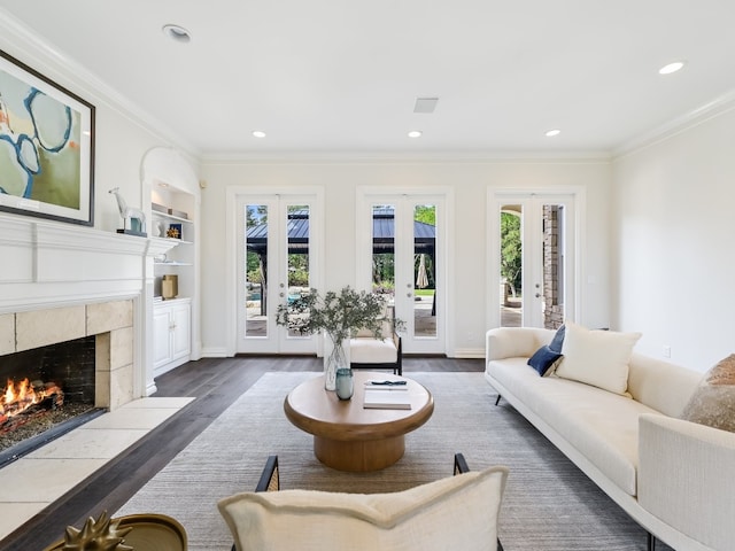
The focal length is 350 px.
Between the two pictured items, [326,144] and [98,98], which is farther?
[326,144]

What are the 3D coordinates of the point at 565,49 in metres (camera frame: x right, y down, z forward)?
(1.51, -1.72, 2.65)

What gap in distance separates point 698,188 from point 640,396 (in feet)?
8.86

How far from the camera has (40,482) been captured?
6.75ft

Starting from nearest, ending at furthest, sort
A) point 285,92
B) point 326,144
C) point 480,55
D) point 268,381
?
point 480,55 → point 285,92 → point 268,381 → point 326,144

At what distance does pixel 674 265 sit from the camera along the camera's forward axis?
388 centimetres

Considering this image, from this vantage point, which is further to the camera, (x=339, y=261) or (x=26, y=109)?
(x=339, y=261)

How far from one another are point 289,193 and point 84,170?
247 cm

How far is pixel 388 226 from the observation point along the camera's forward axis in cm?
511

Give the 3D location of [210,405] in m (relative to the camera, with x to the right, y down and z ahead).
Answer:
(-1.46, 1.22, 3.24)

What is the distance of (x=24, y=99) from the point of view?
7.97 ft

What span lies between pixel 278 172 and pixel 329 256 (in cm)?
141

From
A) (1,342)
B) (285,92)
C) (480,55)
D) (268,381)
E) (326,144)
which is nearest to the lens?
(1,342)

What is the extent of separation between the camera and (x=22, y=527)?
1.71 meters

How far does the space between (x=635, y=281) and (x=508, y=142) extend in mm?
2411

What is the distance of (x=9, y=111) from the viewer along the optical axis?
7.63 ft

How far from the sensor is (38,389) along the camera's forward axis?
2.84m

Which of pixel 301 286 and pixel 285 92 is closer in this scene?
pixel 285 92

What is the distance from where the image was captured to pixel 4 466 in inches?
86.5

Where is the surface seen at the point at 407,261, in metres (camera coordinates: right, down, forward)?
(0.58, -0.21, 5.09)

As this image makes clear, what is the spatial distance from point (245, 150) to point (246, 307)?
223 cm

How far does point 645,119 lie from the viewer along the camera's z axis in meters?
3.86

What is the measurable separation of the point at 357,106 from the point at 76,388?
3711 millimetres
